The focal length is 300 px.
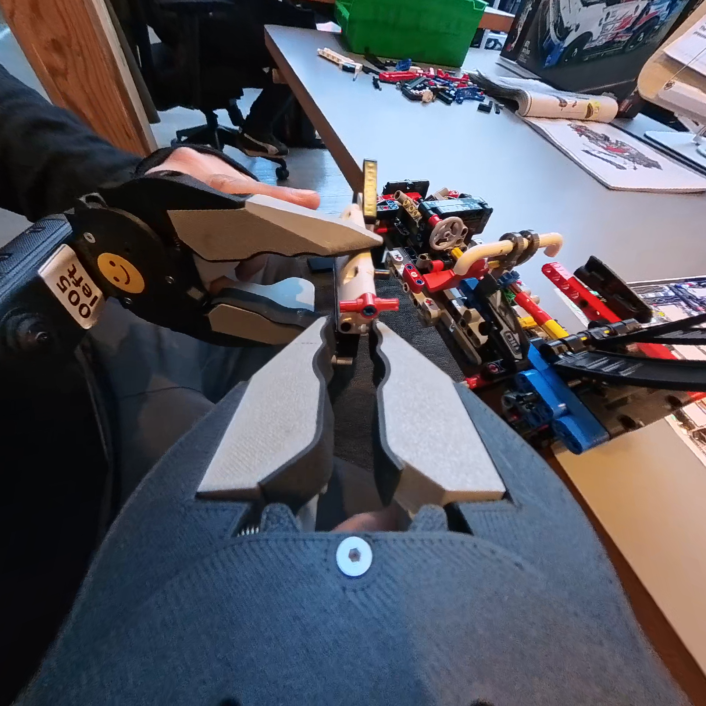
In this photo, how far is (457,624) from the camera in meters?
0.043

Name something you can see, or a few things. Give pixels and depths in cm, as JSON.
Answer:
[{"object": "red cross connector", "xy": [368, 303], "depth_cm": 11.9}, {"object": "green bin", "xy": [405, 30], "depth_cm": 63.4}, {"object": "grey table", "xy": [458, 153], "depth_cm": 40.3}, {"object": "wooden post", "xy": [76, 68], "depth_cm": 72.2}, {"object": "open instruction booklet", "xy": [565, 103], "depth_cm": 52.4}, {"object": "office chair", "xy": [193, 63], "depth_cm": 108.7}]

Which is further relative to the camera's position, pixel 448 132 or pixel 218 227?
pixel 448 132

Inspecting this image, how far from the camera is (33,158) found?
21.0 centimetres

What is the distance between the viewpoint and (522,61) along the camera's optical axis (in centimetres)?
79.9

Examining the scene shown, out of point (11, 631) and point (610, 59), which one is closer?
point (11, 631)

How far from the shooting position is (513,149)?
0.437 meters

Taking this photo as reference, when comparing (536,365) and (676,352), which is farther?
(676,352)

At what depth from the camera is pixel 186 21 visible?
38.98 inches

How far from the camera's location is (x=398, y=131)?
1.392 ft

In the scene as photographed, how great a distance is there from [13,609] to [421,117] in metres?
0.659

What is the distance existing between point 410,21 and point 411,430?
2.976 feet

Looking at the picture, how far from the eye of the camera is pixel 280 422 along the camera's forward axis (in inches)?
3.17

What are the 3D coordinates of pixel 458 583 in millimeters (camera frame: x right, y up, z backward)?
(17, -36, -47)

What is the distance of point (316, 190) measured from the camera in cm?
163.8

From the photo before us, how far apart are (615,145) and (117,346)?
0.774 m

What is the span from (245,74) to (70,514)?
161.8 cm

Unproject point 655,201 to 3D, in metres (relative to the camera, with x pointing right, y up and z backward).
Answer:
(0.400, 0.200, -0.391)
